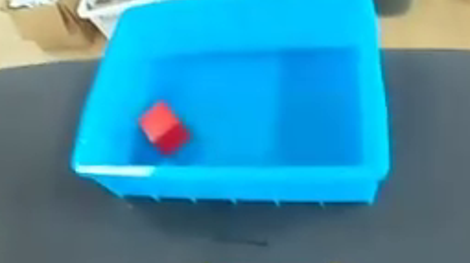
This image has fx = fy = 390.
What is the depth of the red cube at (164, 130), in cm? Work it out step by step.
True size ≈ 4.4 cm
Edge pixels: (147, 109), (179, 149)
Size in pixels = √((179 - 147)² + (149 - 109)²) = 51 px
Depth = focal length · true size / size in pixels = 390 · 4.4 / 51 = 33.6 cm
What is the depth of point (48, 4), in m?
1.229
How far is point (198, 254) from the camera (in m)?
0.285
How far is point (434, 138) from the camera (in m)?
0.307
